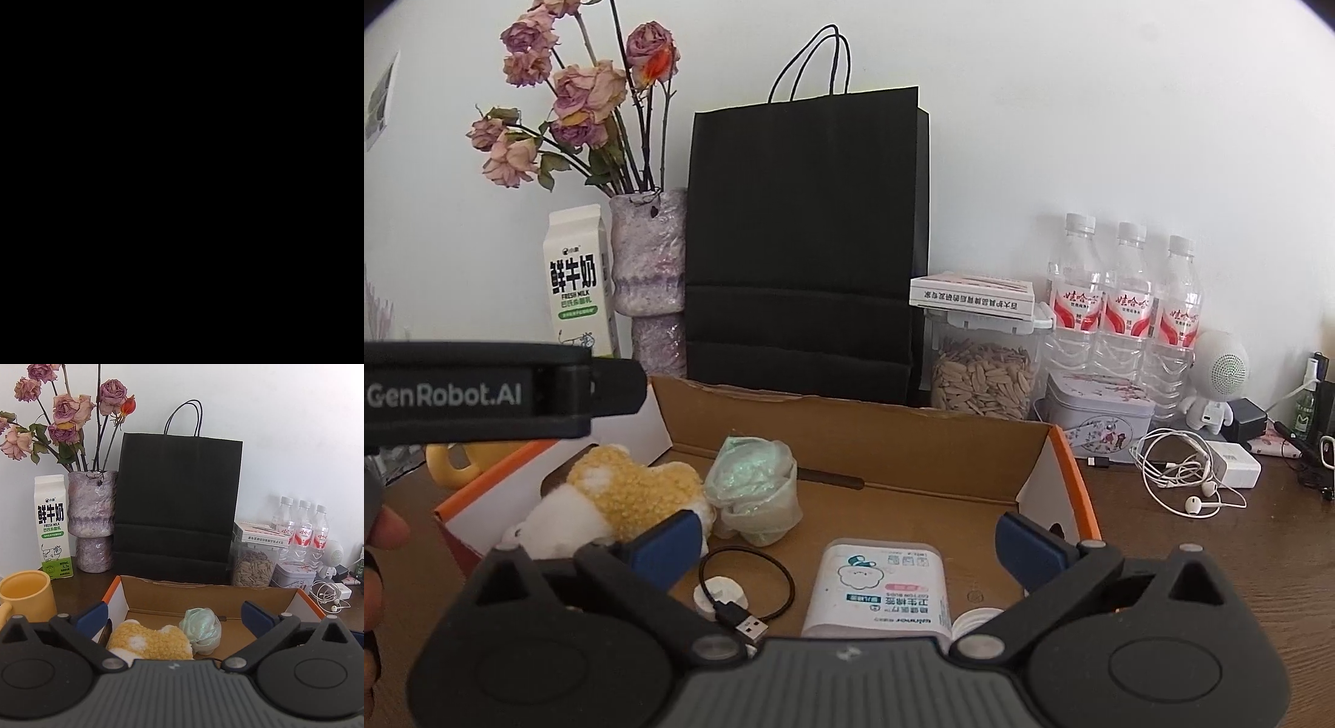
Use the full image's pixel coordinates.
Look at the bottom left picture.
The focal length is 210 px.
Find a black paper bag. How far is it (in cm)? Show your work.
Location: (176, 515)
Opposite edges: (116, 486), (236, 499)
Span in pixels = √((236 − 116)² + (499 − 486)²) = 121 px
Real span ≈ 24.9 cm
Depth = focal length × real span / span in pixels = 210 × 24.9 / 121 = 43.2 cm
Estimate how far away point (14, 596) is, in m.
0.27
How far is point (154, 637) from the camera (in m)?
0.23
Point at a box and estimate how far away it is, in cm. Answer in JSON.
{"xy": [204, 596], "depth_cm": 34.2}
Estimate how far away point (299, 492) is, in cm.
50.2
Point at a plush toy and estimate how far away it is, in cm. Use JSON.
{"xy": [148, 641], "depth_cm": 22.3}
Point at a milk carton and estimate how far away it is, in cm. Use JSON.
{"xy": [51, 529], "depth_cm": 39.1}
